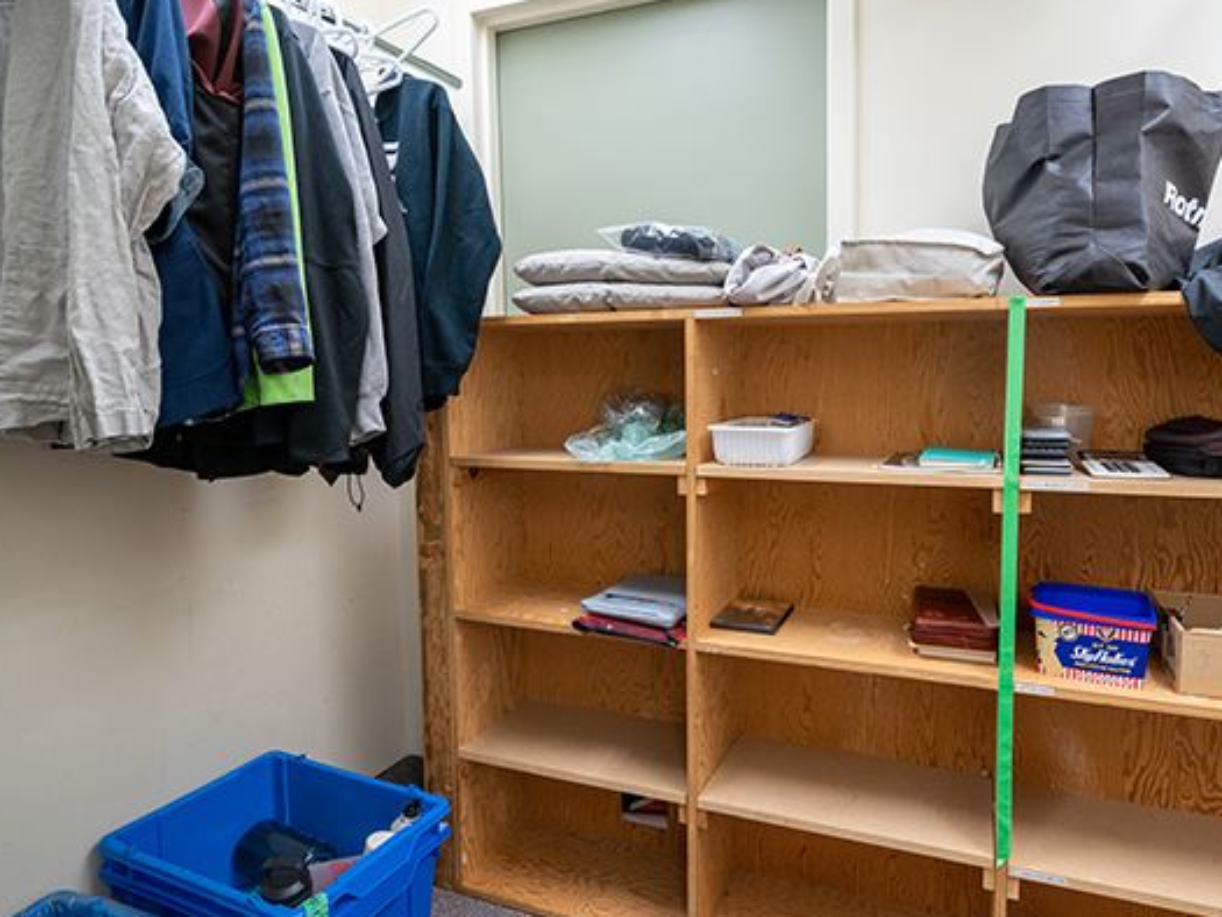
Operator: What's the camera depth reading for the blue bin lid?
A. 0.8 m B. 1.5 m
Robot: B
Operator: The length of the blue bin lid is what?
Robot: 0.2 m.
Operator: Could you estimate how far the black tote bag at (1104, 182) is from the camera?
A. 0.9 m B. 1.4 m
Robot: B
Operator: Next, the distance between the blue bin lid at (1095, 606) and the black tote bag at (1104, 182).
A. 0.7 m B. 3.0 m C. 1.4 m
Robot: A
